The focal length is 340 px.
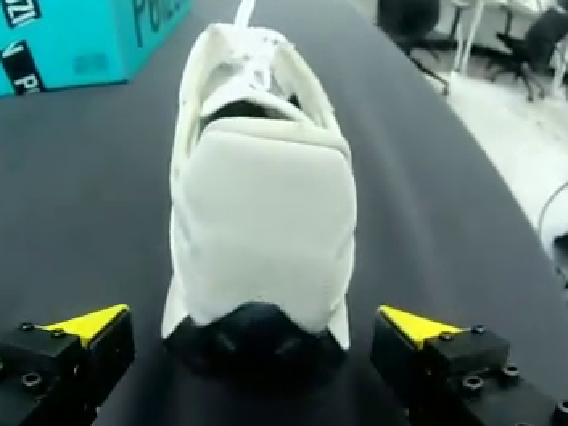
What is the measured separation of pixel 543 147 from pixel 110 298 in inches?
101.95

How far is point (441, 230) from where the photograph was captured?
221 millimetres

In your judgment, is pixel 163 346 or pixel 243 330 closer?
pixel 243 330

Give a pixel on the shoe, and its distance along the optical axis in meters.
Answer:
(258, 190), 0.089 meters

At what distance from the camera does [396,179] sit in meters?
0.257

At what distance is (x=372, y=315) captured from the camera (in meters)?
0.175

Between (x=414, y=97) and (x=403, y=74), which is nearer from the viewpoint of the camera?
(x=414, y=97)

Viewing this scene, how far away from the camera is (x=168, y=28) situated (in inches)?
18.68

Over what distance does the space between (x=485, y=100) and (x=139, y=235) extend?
274.8 centimetres

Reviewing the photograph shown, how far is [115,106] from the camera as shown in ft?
1.033

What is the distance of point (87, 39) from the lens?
12.01 inches

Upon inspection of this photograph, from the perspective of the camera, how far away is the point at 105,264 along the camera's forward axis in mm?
184

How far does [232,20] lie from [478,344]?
0.640 metres

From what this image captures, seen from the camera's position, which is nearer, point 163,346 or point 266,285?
point 266,285

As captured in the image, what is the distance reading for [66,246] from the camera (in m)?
0.189

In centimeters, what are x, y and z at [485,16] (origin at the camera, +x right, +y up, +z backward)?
(206.4, 187.9, -253.4)

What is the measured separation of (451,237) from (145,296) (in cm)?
19.9

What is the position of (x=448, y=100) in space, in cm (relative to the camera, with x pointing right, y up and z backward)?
(117.4, 76.6, -211.0)
